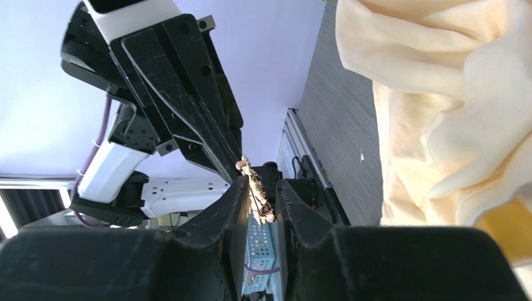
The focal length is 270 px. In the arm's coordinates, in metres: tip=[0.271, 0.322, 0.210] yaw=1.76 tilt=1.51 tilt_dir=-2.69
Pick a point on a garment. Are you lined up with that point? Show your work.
Garment: at (440, 51)
Where the gripper would land if lowered vertically: (444, 196)
Error right in the picture ≈ 0.012 m
Error up in the picture ≈ 0.120 m
Picture right, in the arm's axes = (cos(yaw), sin(yaw)) = (cos(1.76), sin(1.76)) = (-0.188, 0.982)
Picture up, in the arm's axes = (-sin(yaw), cos(yaw)) = (-0.982, -0.188)
Move = error right × picture right + error up × picture up = 0.012 × (-0.188, 0.982) + 0.120 × (-0.982, -0.188) = (-0.120, -0.011) m
New position = tip + move = (0.271, 0.322) + (-0.120, -0.011) = (0.151, 0.311) m
Distance to move = √((-0.120)² + (-0.011)²) = 0.121 m
Lined up (within 0.02 m)? 0.121 ≥ 0.02, so no
